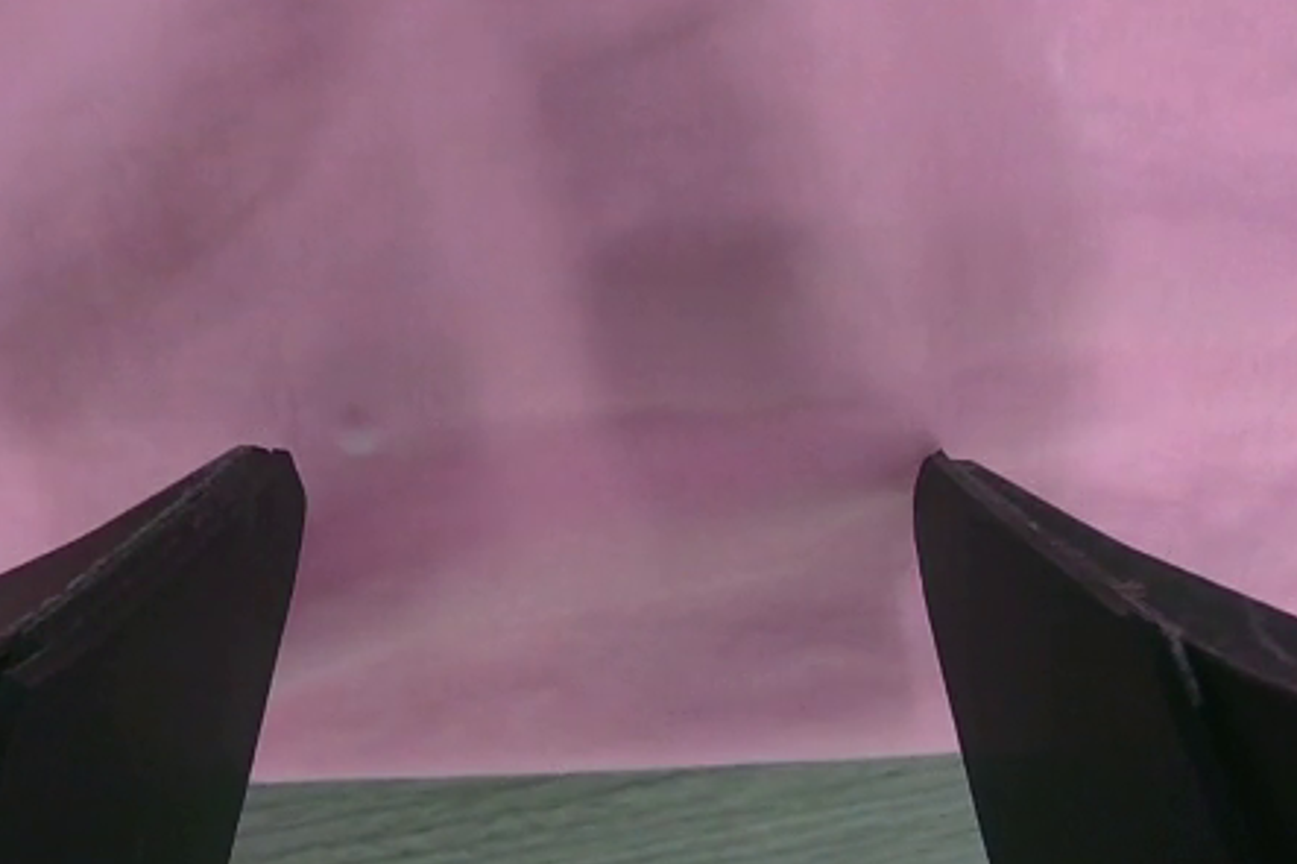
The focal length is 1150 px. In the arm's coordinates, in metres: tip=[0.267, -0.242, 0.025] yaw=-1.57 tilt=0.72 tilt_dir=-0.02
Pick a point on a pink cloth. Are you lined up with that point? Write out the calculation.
Pink cloth: pixel (607, 95)
Spot straight below the gripper: (605, 468)
Offset right in the picture: about 0.000 m
Offset up in the picture: about 0.050 m
Picture right, in the arm's axes = (cos(yaw), sin(yaw)) = (cos(-1.57), sin(-1.57)) = (0.001, -1.000)
Picture up, in the arm's axes = (-sin(yaw), cos(yaw)) = (1.000, 0.001)
Move = offset right * picture right + offset up * picture up = 0.000 * (0.001, -1.000) + 0.050 * (1.000, 0.001) = (0.050, 0.000) m
Goal = tip + move = (0.267, -0.242) + (0.050, 0.000) = (0.317, -0.242) m
Length of the move = sqrt(0.050^2 + 0.000^2) = 0.050 m
Lined up (within 0.02 m)? 0.050 >= 0.02, so no
